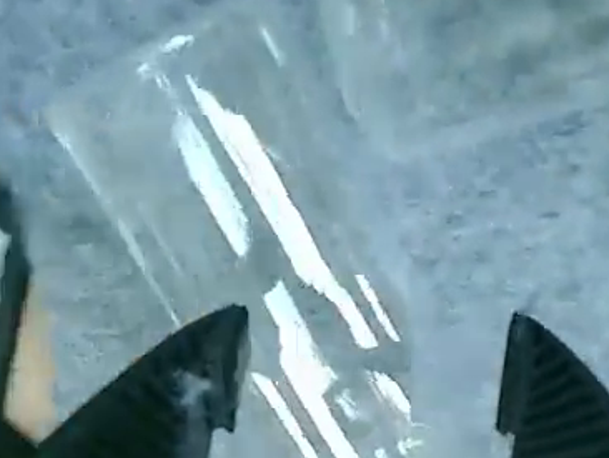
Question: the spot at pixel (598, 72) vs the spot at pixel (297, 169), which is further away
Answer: the spot at pixel (297, 169)

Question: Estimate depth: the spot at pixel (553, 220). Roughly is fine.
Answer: 142 millimeters

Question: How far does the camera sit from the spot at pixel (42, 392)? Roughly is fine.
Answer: 190 millimeters

